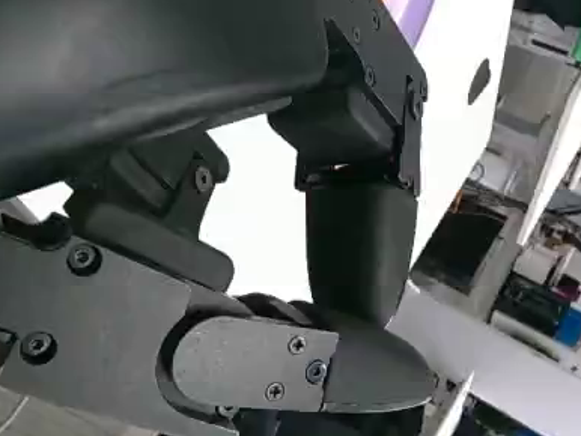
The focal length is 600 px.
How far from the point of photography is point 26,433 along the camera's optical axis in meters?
1.484

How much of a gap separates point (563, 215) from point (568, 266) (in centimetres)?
251.7

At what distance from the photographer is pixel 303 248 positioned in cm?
46.9

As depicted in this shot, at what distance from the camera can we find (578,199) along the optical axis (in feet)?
8.589

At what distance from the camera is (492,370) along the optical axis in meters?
2.979

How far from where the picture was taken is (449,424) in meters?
2.820

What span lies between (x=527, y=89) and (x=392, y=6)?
2.868 metres

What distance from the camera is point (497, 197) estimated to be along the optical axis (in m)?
2.787

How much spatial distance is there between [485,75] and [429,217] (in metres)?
0.195

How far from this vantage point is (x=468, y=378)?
287.6 centimetres

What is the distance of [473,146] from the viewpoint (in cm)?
83.5

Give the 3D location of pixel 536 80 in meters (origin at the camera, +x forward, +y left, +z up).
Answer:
(2.951, -1.254, 0.705)

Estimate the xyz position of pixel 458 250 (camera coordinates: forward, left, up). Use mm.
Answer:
(2958, -853, -165)

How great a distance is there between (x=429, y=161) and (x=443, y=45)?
156mm

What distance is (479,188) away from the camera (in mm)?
2831

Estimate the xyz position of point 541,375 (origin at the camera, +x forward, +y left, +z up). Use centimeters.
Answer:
(287.9, -126.8, -79.9)
